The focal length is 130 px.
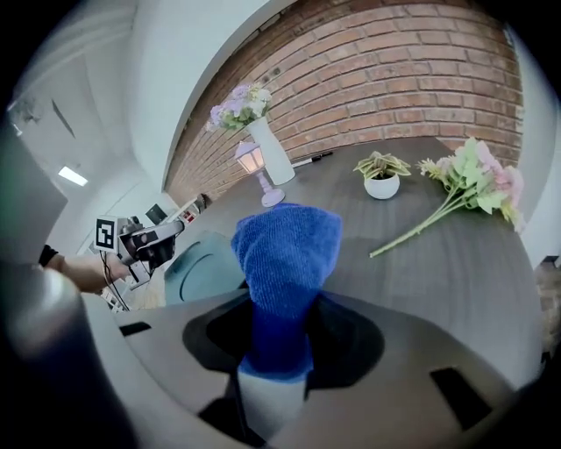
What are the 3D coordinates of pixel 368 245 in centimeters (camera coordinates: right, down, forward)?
(11.3, 2.6, 16.0)

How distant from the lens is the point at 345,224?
0.672 ft

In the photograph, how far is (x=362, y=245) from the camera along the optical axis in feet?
0.54

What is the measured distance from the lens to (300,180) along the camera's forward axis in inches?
16.72

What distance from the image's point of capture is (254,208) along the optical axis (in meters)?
0.42

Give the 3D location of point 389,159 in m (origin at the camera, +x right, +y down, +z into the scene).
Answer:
(0.155, -0.099, 0.152)

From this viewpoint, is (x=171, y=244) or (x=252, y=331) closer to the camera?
(x=252, y=331)

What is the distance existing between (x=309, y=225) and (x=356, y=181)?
26.2 cm

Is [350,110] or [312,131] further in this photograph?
[312,131]

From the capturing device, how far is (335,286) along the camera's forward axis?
14.4cm

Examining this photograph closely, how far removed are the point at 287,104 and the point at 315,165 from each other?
1.141 ft

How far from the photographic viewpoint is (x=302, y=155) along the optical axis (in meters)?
0.66

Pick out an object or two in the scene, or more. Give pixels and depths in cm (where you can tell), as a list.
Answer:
- teal box [202,269]
- blue cloth [285,249]: 8.3 cm

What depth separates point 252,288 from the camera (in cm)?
7.6

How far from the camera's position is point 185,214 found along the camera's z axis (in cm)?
223.6

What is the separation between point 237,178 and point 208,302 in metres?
1.17

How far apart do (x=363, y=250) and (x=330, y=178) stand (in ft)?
0.82

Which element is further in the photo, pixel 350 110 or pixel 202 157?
pixel 202 157
